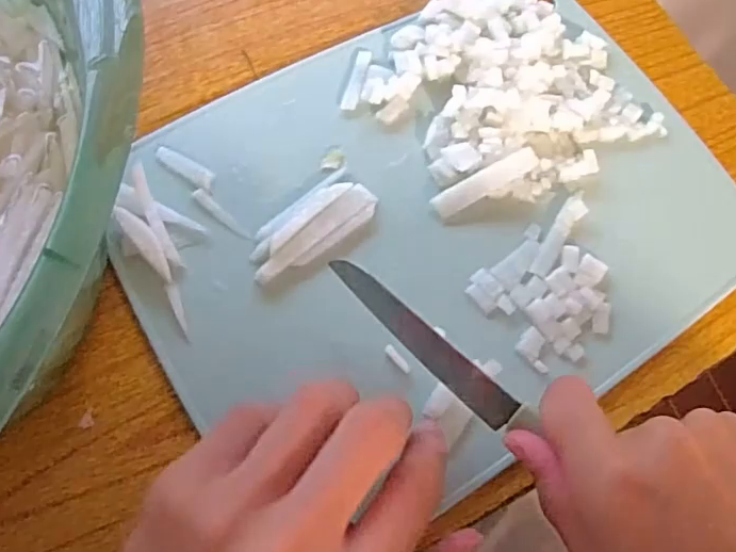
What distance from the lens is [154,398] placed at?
26.5 cm

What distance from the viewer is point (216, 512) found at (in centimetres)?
17.4

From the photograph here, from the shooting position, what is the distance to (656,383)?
0.275 m

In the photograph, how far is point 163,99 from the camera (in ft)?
1.036

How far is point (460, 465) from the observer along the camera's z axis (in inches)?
10.06

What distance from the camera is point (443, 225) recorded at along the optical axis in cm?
29.5

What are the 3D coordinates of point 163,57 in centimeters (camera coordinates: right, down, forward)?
(-11.1, -11.6, 32.5)

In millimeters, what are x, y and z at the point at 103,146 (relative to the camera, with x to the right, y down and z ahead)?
(-80, -38, 183)

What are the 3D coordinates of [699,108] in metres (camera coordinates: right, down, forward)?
(0.188, -0.098, 0.334)

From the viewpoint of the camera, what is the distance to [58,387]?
0.860ft

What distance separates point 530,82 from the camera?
0.311 metres

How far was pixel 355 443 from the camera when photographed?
189mm
